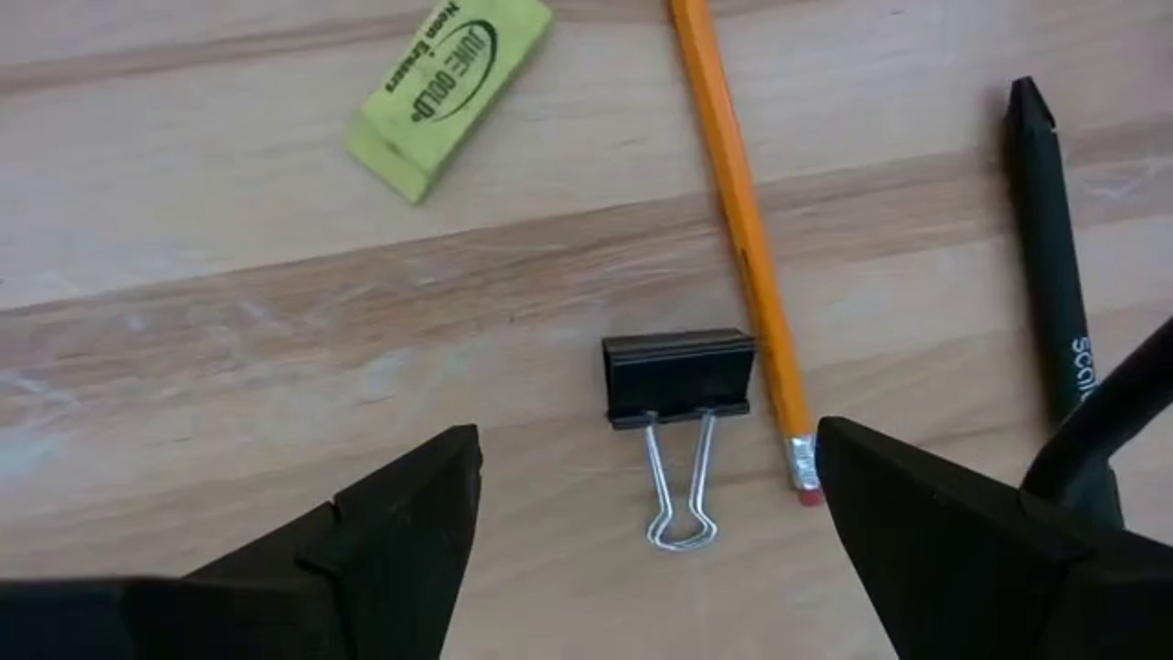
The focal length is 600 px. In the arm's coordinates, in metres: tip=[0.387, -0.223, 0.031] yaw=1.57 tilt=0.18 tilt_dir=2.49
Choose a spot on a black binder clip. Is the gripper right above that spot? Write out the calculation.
Black binder clip: at (679, 384)
Spot straight below the gripper: (627, 406)
Error right in the image ≈ 0.011 m
Error up in the image ≈ 0.005 m
Image right, in the arm's axes = (cos(yaw), sin(yaw)) = (cos(1.57), sin(1.57)) = (0.001, 1.000)
Image up, in the arm's axes = (-sin(yaw), cos(yaw)) = (-1.000, 0.001)
Move = error right × image right + error up × image up = 0.011 × (0.001, 1.000) + 0.005 × (-1.000, 0.001) = (-0.005, 0.011) m
New position = tip + move = (0.387, -0.223) + (-0.005, 0.011) = (0.382, -0.212) m
Distance to move = √((-0.005)² + 0.011²) = 0.012 m
Lined up (within 0.02 m)? 0.012 < 0.02, so yes
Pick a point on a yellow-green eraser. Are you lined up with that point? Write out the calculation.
Yellow-green eraser: at (449, 96)
Spot straight below the gripper: (627, 406)
Error right in the image ≈ -0.036 m
Error up in the image ≈ 0.064 m
Image right, in the arm's axes = (cos(yaw), sin(yaw)) = (cos(1.57), sin(1.57)) = (0.001, 1.000)
Image up, in the arm's axes = (-sin(yaw), cos(yaw)) = (-1.000, 0.001)
Move = error right × image right + error up × image up = -0.036 × (0.001, 1.000) + 0.064 × (-1.000, 0.001) = (-0.064, -0.036) m
New position = tip + move = (0.387, -0.223) + (-0.064, -0.036) = (0.323, -0.259) m
Distance to move = √((-0.064)² + (-0.036)²) = 0.073 m
Lined up (within 0.02 m)? 0.073 ≥ 0.02, so no
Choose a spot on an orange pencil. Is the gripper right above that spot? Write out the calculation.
Orange pencil: at (743, 220)
Spot straight below the gripper: (627, 406)
Error right in the image ≈ 0.026 m
Error up in the image ≈ 0.039 m
Image right, in the arm's axes = (cos(yaw), sin(yaw)) = (cos(1.57), sin(1.57)) = (0.001, 1.000)
Image up, in the arm's axes = (-sin(yaw), cos(yaw)) = (-1.000, 0.001)
Move = error right × image right + error up × image up = 0.026 × (0.001, 1.000) + 0.039 × (-1.000, 0.001) = (-0.039, 0.026) m
New position = tip + move = (0.387, -0.223) + (-0.039, 0.026) = (0.348, -0.197) m
Distance to move = √((-0.039)² + 0.026²) = 0.047 m
Lined up (within 0.02 m)? 0.047 ≥ 0.02, so no
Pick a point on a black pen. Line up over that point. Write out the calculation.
Black pen: at (1045, 241)
Spot straight below the gripper: (627, 406)
Error right in the image ≈ 0.100 m
Error up in the image ≈ 0.035 m
Image right, in the arm's axes = (cos(yaw), sin(yaw)) = (cos(1.57), sin(1.57)) = (0.001, 1.000)
Image up, in the arm's axes = (-sin(yaw), cos(yaw)) = (-1.000, 0.001)
Move = error right × image right + error up × image up = 0.100 × (0.001, 1.000) + 0.035 × (-1.000, 0.001) = (-0.035, 0.100) m
New position = tip + move = (0.387, -0.223) + (-0.035, 0.100) = (0.352, -0.123) m
Distance to move = √((-0.035)² + 0.100²) = 0.106 m
Lined up before moving (within 0.02 m)? 0.106 ≥ 0.02, so no
